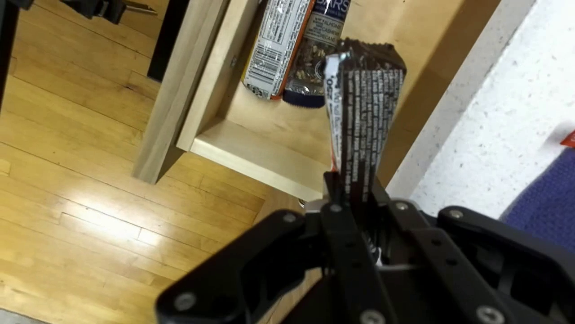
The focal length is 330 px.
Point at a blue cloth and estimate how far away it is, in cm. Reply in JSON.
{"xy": [540, 215], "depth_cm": 21.7}
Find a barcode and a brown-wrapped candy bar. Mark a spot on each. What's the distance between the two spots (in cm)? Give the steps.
Barcode: pixel (266, 60), depth: about 31.1 cm
Brown-wrapped candy bar: pixel (366, 71), depth: about 12.1 cm
Difference in the image plane: about 7.9 cm
Depth difference = 31.1 - 12.1 = 19.0 cm
Straight-line distance = sqrt(difference in the image plane^2 + depth difference^2) = sqrt(7.9^2 + 19.0^2) = 20.6 cm
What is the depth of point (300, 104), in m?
0.344
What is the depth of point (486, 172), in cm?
21.2
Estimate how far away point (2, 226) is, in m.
1.188
